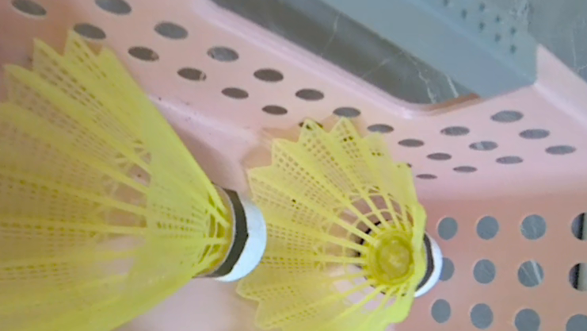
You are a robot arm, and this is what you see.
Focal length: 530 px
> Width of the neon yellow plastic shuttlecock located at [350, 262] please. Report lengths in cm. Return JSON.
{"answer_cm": 6.4}
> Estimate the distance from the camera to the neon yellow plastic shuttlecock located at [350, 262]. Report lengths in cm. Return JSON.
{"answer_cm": 17.2}
